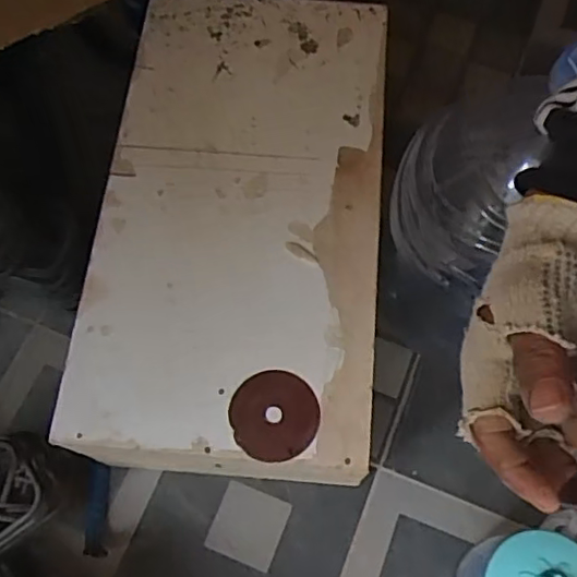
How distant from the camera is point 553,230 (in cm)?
33.6

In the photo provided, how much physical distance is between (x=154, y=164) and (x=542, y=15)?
77.7cm

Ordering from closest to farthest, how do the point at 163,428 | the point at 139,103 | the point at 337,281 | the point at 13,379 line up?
the point at 163,428, the point at 337,281, the point at 139,103, the point at 13,379

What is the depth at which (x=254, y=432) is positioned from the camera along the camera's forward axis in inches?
25.57

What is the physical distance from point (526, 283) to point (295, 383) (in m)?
0.391

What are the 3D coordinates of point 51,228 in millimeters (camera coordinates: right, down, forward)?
(-287, -73, 788)

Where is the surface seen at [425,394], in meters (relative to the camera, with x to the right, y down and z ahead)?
(0.182, 0.140, 0.858)

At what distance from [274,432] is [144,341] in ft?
0.554

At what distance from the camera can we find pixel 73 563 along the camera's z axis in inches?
30.65

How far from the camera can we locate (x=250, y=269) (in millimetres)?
720

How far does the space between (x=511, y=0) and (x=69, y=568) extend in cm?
112.8

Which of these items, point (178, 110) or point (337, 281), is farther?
point (178, 110)

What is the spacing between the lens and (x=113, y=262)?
0.725 metres

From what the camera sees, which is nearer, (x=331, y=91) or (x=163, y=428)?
(x=163, y=428)

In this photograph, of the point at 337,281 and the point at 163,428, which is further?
the point at 337,281

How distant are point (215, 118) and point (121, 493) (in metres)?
0.482

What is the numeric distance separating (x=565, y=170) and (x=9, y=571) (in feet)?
2.442

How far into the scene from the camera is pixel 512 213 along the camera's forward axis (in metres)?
0.358

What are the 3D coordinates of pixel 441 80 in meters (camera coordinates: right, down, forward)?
(0.255, -0.349, 1.085)

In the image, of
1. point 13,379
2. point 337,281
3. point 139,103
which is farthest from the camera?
point 13,379

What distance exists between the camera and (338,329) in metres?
0.691

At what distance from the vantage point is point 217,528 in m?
0.810

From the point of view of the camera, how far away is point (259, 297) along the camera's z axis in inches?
27.79
